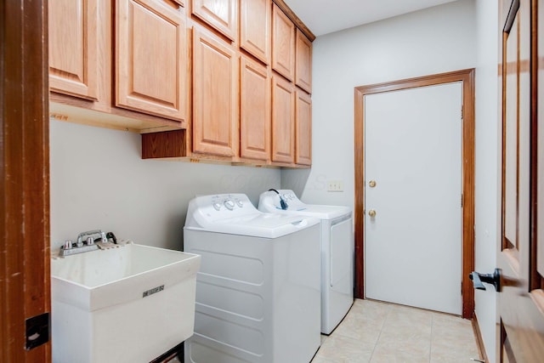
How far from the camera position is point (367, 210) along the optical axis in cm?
273

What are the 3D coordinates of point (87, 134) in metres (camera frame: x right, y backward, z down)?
(-0.91, -1.43, -0.23)

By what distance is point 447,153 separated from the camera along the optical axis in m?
2.42

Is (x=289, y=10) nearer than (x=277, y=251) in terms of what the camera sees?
No

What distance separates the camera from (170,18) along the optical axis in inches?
55.7

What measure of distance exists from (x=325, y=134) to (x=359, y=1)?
1.16 m

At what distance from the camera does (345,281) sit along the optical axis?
245cm

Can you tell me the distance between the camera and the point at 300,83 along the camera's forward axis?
275 cm

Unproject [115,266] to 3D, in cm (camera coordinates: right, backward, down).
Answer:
(-73, -135, 40)

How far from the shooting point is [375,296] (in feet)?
8.88

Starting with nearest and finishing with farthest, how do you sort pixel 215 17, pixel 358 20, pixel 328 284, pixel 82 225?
pixel 82 225
pixel 215 17
pixel 328 284
pixel 358 20

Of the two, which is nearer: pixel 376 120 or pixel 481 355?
pixel 481 355

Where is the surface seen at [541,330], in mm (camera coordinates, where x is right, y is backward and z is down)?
(413, -445, 228)

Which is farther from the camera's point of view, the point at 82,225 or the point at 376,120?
the point at 376,120

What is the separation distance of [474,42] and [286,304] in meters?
2.46

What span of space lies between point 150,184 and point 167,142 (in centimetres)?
31

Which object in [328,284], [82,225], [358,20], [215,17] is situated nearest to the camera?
[82,225]

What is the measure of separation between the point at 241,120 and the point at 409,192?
5.31 feet

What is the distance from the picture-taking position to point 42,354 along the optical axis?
1.62 feet

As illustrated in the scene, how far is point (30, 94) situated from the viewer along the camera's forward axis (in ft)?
1.56

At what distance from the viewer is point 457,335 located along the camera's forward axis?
6.93 feet

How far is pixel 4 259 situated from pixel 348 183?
2.65 m

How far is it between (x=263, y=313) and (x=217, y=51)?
1.50m
